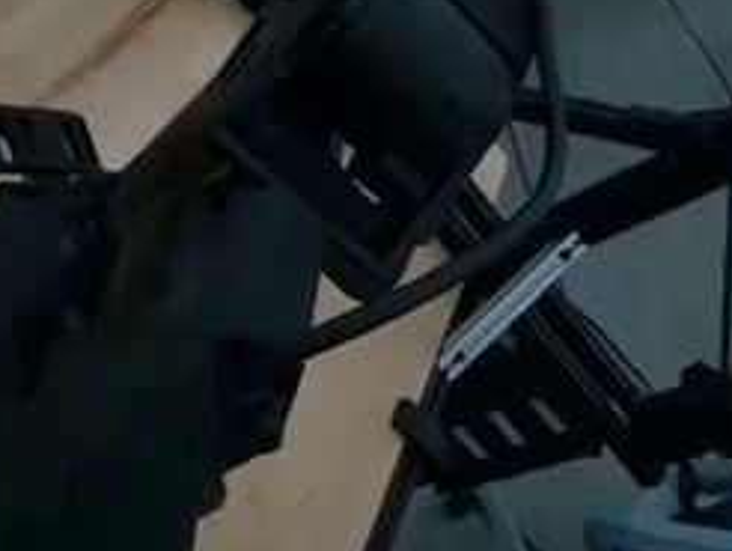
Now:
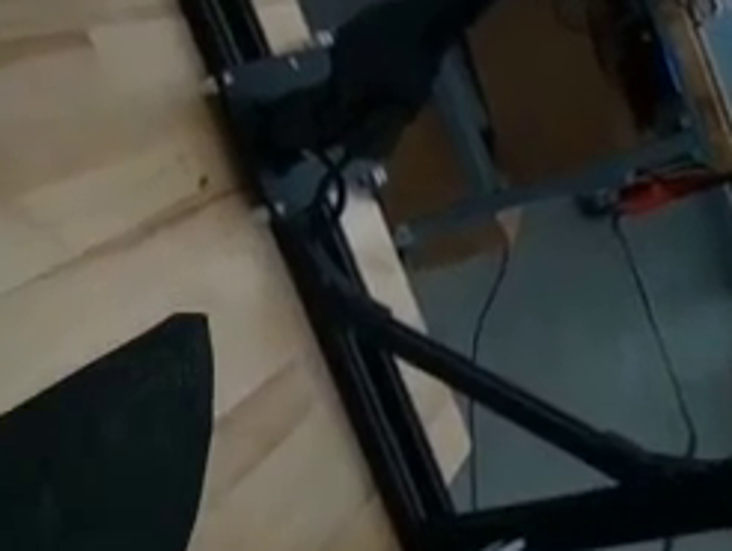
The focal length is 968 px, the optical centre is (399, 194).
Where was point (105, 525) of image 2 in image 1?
on the gripper
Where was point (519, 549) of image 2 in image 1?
[574, 241]
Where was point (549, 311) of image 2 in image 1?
[564, 17]
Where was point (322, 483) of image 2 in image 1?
hidden
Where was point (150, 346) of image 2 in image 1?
on the gripper
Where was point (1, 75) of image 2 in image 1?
out of view
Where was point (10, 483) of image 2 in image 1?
on the gripper
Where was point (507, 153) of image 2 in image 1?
out of view
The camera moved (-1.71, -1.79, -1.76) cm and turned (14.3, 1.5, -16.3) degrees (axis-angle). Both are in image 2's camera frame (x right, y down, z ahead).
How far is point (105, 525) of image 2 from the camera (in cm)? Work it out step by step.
In image 1: it moves with the camera, so can't triangulate
Depth by eye ≈ 7.6 cm
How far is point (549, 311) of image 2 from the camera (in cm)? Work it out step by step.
In image 1: (564, 17)
Lens distortion: small
With the camera's turn undone = (564, 17) rotated by (-14.3, -1.5, 16.3) degrees = (545, 307)
Parallax in x = 545 - 549 = -4 px, too small to triangulate
Depth by eye ≈ 384.8 cm
